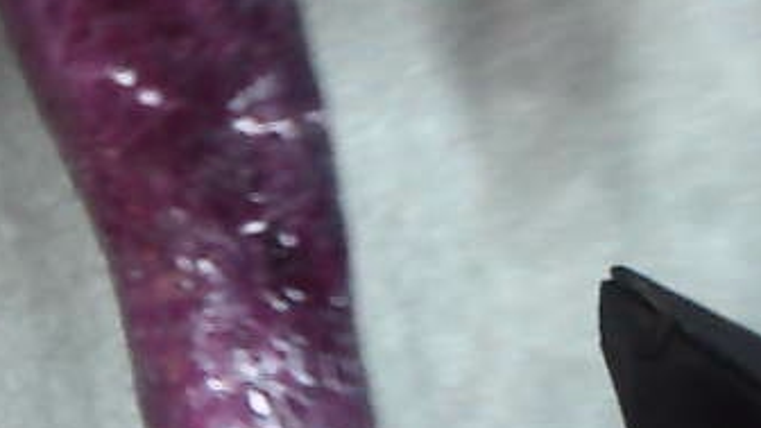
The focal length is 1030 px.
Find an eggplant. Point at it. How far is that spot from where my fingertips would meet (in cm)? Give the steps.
Where the fingertips would meet: at (256, 306), depth ≈ 13.3 cm
Eggplant: at (198, 209), depth ≈ 12.7 cm
Forward = object depth − fingertip depth = 12.7 − 13.3 = -0.6 cm
Right of the fingertips ≈ -0.7 cm
Down from the fingertips ≈ -1.3 cm
Total distance = √(forward² + right² + down²) = √((-0.6)² + (-0.7)² + (-1.3)²) = 1.6 cm
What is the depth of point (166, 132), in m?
0.125
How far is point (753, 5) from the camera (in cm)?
17.8
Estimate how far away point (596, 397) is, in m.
0.177
